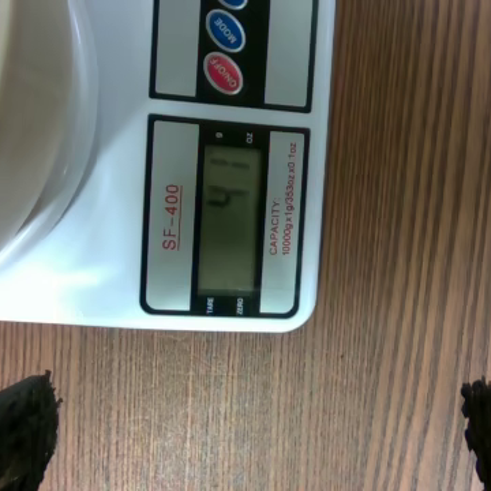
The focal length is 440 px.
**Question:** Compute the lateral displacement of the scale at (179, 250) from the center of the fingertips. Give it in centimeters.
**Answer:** Laterally, the scale at (179, 250) lies away from the gripper tips by 3 centimeters left.

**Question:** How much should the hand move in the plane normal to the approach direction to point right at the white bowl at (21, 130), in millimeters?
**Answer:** The in-plane displacement from the gripper axis to the white bowl at (21, 130) amounts to 45 millimeters left and 56 millimeters up.

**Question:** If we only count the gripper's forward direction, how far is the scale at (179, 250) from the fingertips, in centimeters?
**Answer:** To be level with the scale at (179, 250), the gripper must still advance 7 centimeters.

